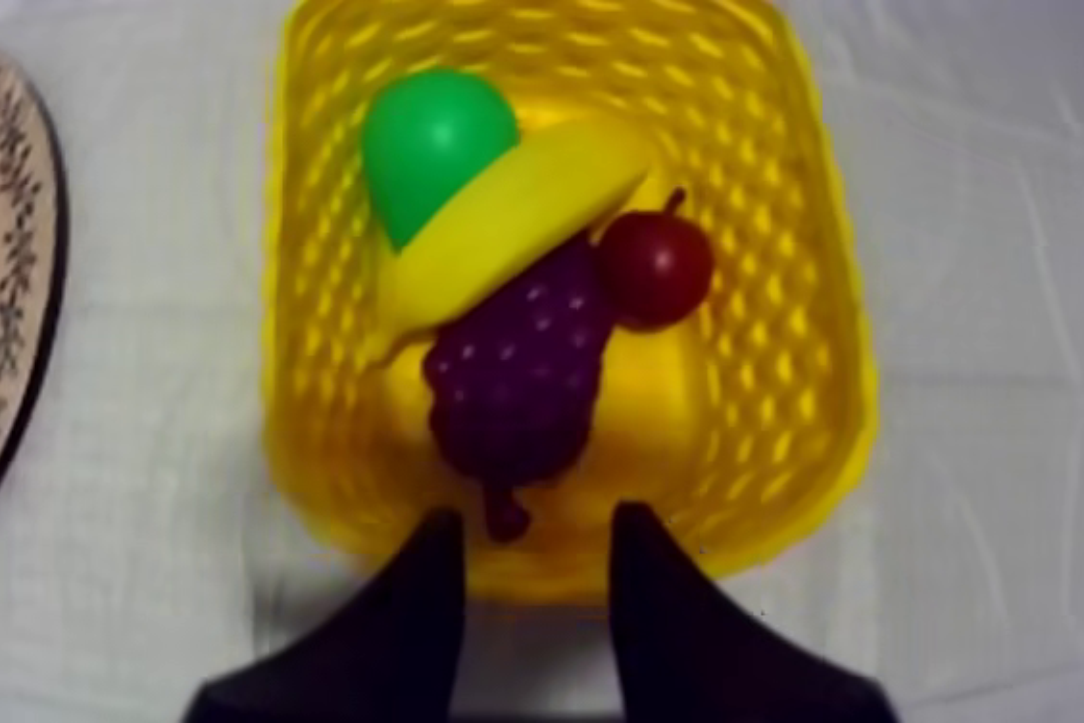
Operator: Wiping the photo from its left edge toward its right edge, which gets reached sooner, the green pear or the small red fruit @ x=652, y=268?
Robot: the green pear
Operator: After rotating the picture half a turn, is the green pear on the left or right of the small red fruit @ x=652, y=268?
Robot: right
